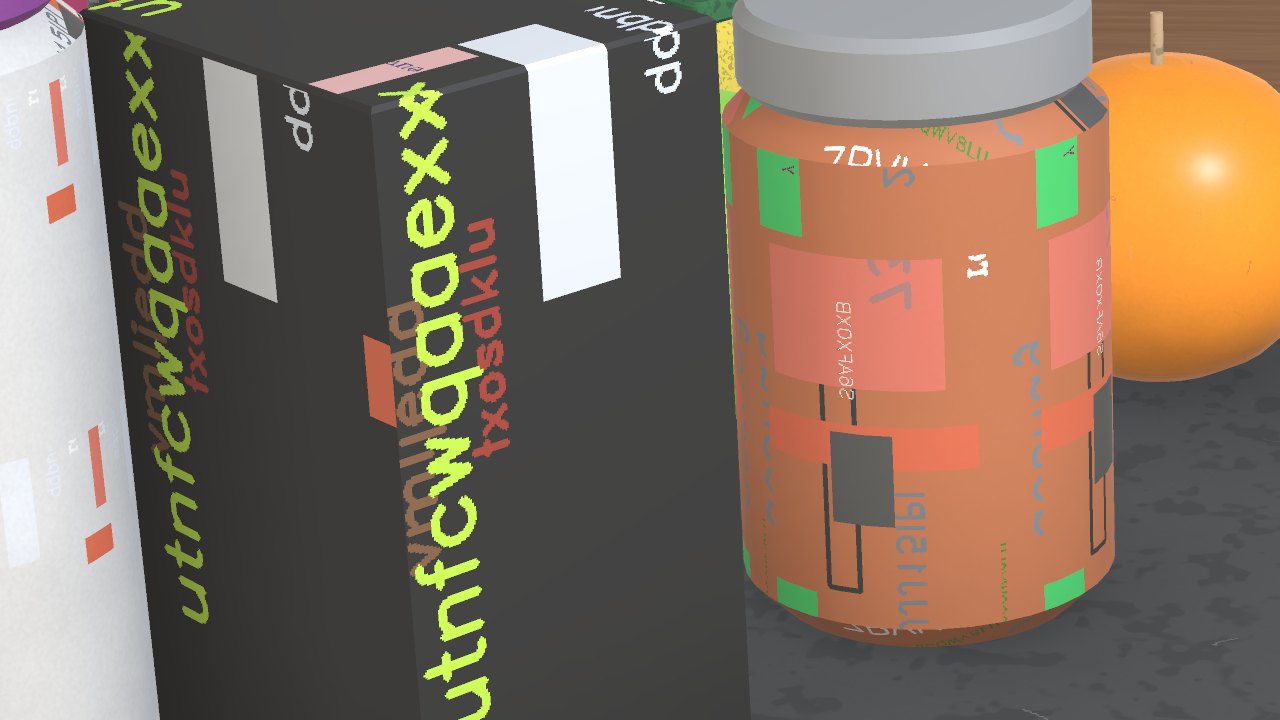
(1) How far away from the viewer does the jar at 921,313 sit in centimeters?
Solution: 64.0
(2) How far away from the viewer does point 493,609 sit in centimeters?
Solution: 58.3
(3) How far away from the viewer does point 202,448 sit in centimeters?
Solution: 61.0
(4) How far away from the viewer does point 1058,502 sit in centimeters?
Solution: 65.9
